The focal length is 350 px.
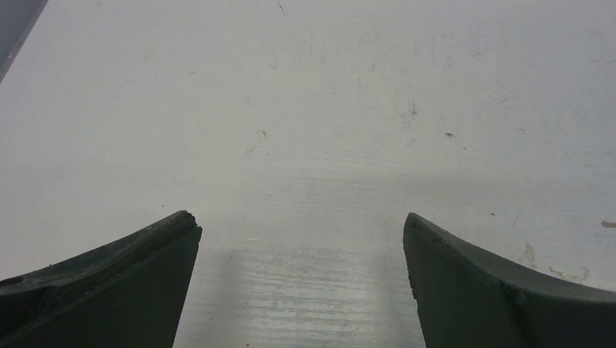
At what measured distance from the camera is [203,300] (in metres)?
0.17

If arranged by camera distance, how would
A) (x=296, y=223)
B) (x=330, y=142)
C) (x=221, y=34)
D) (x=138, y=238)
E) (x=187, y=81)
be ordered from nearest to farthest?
(x=138, y=238)
(x=296, y=223)
(x=330, y=142)
(x=187, y=81)
(x=221, y=34)

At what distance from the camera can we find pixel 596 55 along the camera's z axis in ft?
0.80

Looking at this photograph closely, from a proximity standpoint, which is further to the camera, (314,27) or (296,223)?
(314,27)

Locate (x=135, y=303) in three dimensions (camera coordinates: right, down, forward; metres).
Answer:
(-0.047, 0.036, 0.094)

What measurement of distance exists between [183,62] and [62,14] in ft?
0.39

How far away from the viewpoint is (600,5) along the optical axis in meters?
0.27

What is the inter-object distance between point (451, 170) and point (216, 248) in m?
0.14

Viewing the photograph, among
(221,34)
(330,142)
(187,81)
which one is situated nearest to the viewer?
(330,142)

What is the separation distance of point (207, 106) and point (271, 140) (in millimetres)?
51

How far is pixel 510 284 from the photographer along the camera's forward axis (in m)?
0.08

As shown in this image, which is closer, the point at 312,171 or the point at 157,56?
the point at 312,171

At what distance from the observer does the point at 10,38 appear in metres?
0.27

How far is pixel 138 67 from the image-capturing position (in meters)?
0.25

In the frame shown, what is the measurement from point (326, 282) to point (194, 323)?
2.70 inches

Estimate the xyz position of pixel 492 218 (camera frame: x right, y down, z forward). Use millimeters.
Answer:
(102, 25, 191)

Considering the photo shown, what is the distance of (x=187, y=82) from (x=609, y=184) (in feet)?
0.89

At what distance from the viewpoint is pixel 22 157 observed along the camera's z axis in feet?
0.70

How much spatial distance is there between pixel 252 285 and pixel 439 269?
0.10 metres

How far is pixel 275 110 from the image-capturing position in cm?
22.7

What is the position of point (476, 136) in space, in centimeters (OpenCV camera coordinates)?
(10.5, -2.4, 21.6)

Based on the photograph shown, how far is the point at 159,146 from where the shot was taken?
21.6 centimetres

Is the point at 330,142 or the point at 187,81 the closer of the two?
the point at 330,142
